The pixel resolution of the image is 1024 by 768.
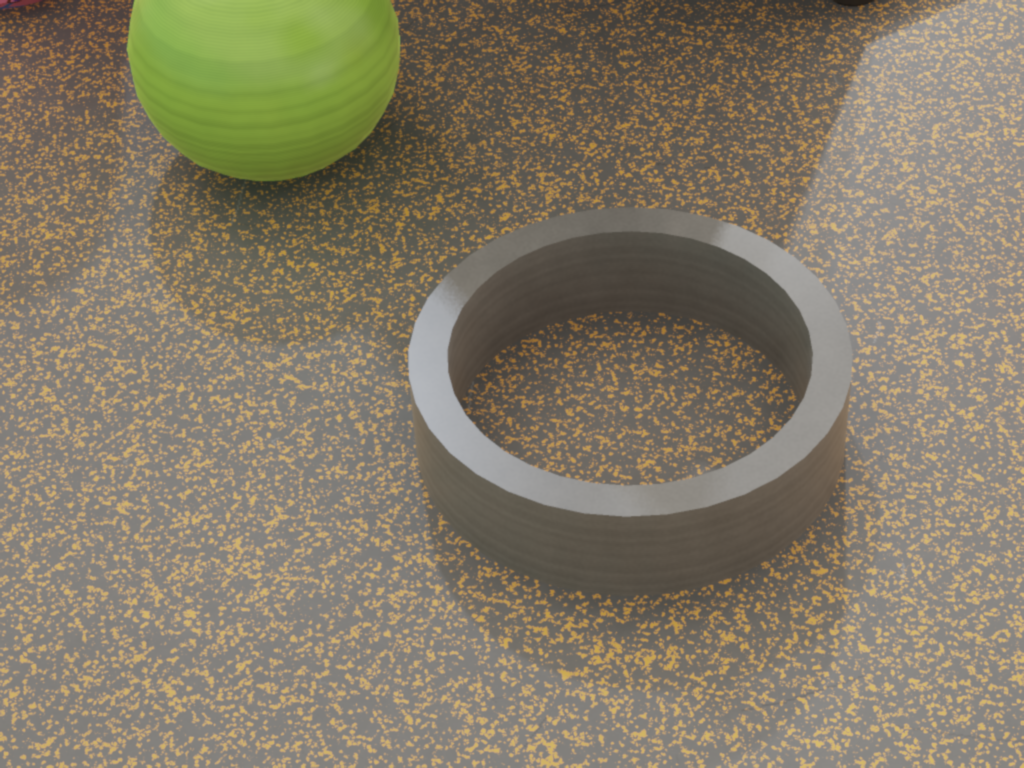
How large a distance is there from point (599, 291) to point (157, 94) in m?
0.112

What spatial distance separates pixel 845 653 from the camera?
0.449 metres

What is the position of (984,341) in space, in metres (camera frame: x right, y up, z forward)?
(0.105, 0.009, 0.510)

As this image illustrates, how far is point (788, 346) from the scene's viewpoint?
1.629 feet

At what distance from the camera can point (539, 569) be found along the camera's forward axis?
0.463m

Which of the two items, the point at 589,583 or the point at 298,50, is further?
the point at 298,50

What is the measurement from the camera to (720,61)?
0.586 m

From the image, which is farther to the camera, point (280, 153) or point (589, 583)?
point (280, 153)

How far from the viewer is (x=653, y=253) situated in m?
0.508

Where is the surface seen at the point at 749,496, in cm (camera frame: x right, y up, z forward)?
(4.7, -2.2, 44.9)

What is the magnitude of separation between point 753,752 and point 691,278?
0.396ft

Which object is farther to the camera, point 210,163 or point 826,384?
point 210,163

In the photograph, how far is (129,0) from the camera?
2.019 feet

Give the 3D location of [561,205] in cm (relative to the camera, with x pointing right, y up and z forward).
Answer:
(1.2, 4.3, 54.8)

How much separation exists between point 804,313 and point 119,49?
0.702 feet

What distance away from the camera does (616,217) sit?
0.508 metres

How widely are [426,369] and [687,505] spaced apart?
65mm

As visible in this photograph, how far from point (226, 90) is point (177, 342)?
0.191 ft

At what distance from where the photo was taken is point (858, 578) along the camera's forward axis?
46.3 centimetres

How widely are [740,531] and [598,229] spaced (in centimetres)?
8.5

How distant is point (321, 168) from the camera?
21.67 inches
